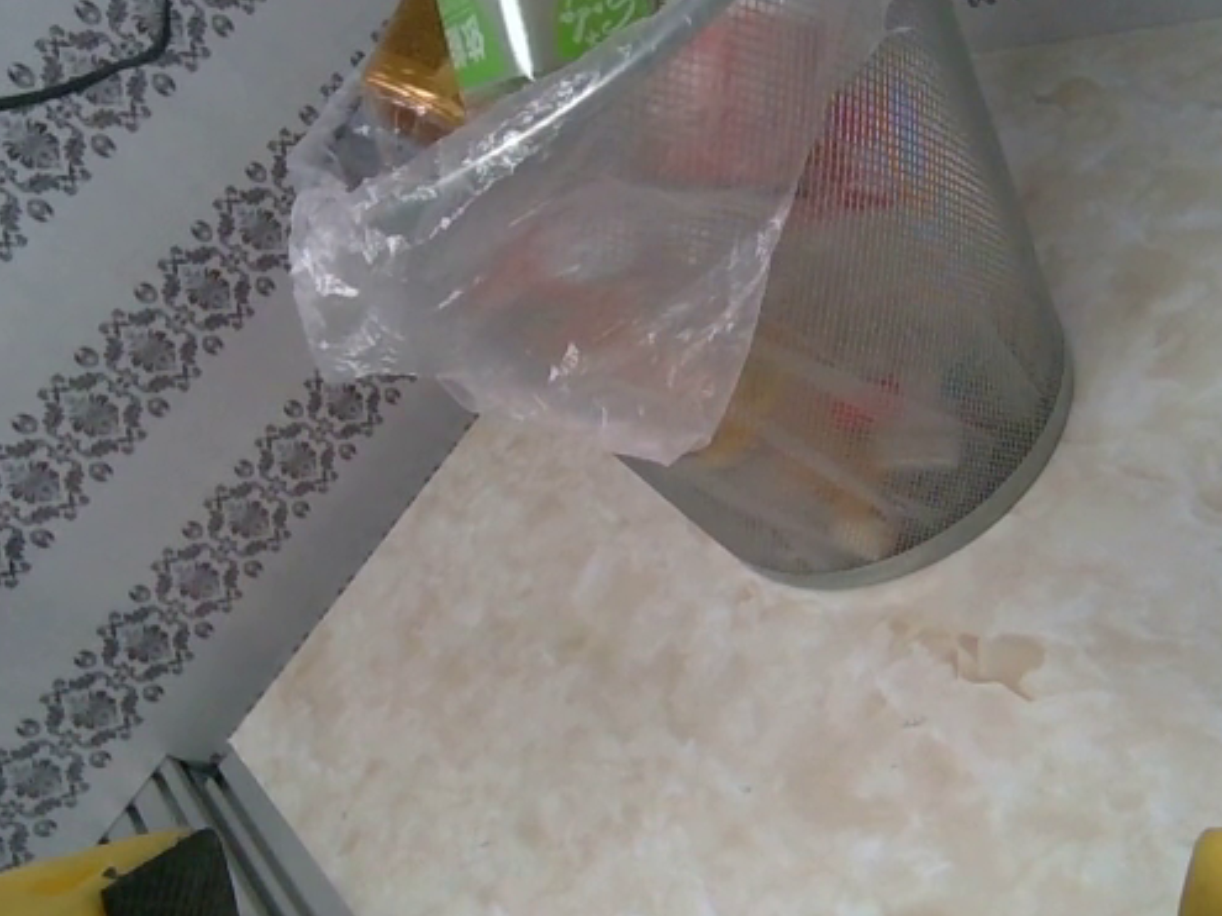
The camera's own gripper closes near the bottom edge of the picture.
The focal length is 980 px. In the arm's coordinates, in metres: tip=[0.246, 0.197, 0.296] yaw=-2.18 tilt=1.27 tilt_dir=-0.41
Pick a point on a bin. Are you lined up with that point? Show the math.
Bin: at (899, 403)
Where the gripper would land if lowered straight down: below the picture
Gap right in the picture ~ -0.020 m
Gap up in the picture ~ 0.261 m
Picture right, in the arm's axes = (cos(yaw), sin(yaw)) = (cos(-2.18), sin(-2.18)) = (-0.572, -0.820)
Picture up, in the arm's axes = (-sin(yaw), cos(yaw)) = (0.820, -0.572)
Move = gap right * picture right + gap up * picture up = -0.020 * (-0.572, -0.820) + 0.261 * (0.820, -0.572) = (0.225, -0.133) m
Goal = tip + move = (0.246, 0.197) + (0.225, -0.133) = (0.471, 0.064) m
Distance to move = sqrt(0.225**2 + (-0.133)**2) = 0.261 m
Lined up (within 0.02 m)? 0.261 >= 0.02, so no
